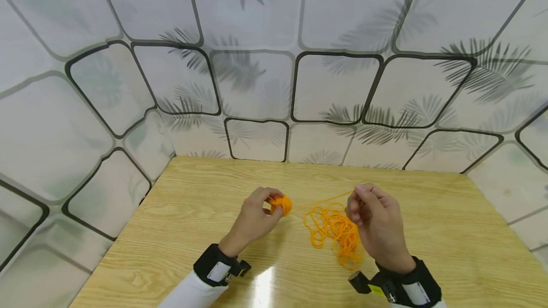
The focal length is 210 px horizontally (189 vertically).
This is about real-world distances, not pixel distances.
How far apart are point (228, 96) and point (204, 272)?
43.1 centimetres

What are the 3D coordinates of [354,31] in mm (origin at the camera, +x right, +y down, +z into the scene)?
(161, -271, 408)

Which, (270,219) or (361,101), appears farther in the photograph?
(361,101)

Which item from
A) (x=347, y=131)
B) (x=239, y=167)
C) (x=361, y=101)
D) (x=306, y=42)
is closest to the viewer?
(x=306, y=42)

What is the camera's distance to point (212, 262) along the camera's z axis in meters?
0.350

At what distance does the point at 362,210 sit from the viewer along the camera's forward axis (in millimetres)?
345

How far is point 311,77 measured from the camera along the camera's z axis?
48.5cm

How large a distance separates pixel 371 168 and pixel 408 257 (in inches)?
17.22

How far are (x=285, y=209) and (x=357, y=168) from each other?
0.369 metres

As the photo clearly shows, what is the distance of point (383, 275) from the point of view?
0.303 meters

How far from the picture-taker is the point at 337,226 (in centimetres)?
52.1

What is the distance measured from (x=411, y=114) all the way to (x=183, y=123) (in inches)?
24.75

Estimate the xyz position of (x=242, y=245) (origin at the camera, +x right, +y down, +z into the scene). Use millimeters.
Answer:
(-55, 180, 364)

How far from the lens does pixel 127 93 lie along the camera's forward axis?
0.496 meters

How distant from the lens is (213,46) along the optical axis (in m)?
0.437

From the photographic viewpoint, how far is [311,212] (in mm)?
568

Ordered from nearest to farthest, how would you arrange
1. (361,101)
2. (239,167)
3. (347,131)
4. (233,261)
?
(233,261), (361,101), (347,131), (239,167)

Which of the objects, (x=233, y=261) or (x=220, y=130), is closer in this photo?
(x=233, y=261)

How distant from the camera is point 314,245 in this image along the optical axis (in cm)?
49.6

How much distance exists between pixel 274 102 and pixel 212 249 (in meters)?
0.394

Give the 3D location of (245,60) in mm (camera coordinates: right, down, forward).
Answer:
(-62, -234, 466)

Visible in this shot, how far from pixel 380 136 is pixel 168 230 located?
2.105 ft

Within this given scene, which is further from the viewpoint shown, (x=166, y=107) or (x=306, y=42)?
(x=166, y=107)
